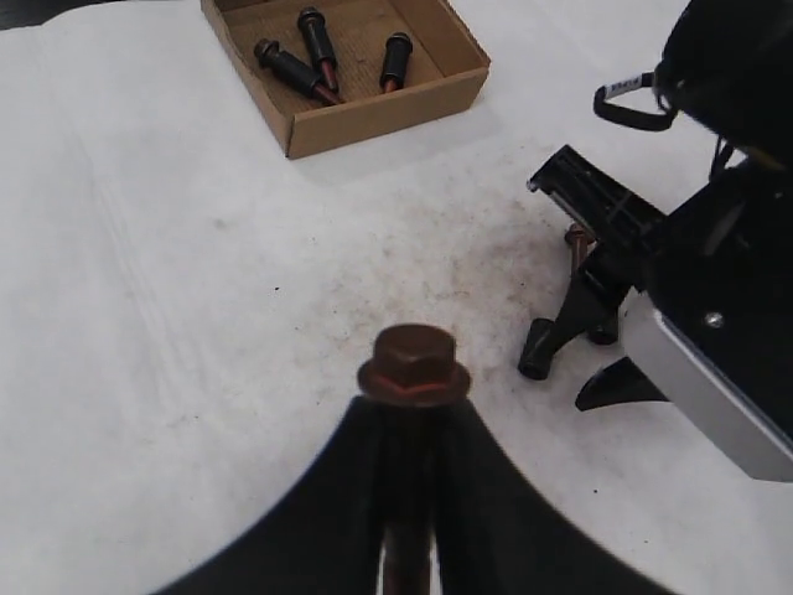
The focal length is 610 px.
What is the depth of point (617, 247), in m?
0.256
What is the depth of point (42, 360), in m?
0.307
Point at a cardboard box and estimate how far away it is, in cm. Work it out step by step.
Position in the image: (383, 115)
Endpoints: (242, 79), (485, 79)
Size in pixels = 485 − 242 = 243 px
Actual size ≈ 16.8 cm
Distance from the camera = focal length × actual size / size in pixels = 610 × 16.8 / 243 = 42.2 cm
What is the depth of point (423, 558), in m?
0.111
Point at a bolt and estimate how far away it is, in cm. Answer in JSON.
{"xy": [411, 365], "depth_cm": 10.3}
